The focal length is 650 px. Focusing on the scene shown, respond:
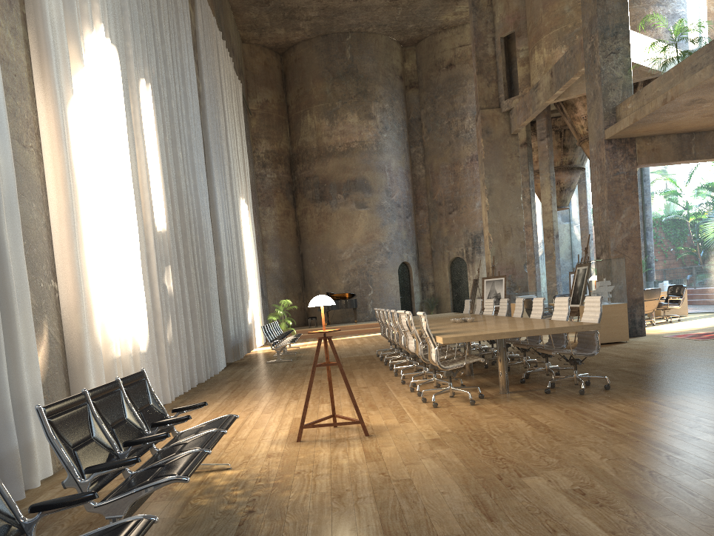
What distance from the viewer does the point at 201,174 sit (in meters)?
13.0

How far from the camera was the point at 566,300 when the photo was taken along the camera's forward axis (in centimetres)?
799

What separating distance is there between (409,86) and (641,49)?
14.6 meters

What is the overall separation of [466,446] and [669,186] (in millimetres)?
47814

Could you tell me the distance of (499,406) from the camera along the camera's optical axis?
6567mm

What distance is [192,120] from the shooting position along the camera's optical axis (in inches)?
498

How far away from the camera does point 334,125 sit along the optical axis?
2645cm

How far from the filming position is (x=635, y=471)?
12.9 ft

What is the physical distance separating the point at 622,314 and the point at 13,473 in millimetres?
10538

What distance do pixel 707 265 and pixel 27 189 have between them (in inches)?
1372

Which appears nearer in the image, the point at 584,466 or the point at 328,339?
the point at 584,466

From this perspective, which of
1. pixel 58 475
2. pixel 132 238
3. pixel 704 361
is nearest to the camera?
pixel 58 475

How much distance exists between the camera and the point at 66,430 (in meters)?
3.26

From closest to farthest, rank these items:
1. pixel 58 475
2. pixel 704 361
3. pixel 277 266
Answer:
pixel 58 475 → pixel 704 361 → pixel 277 266

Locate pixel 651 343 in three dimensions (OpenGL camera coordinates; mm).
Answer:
(5130, -1323, -11322)

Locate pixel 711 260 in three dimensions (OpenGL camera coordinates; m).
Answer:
(19.83, 0.39, -37.02)

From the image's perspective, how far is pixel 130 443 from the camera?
12.0 ft

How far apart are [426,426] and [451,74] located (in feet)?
76.5

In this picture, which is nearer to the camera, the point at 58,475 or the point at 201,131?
the point at 58,475

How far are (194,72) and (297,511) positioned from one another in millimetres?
11461

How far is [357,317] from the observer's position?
26.0 metres

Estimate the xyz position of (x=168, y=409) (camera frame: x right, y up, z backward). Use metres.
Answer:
(-2.49, -1.86, -8.37)

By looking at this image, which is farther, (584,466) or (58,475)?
(58,475)
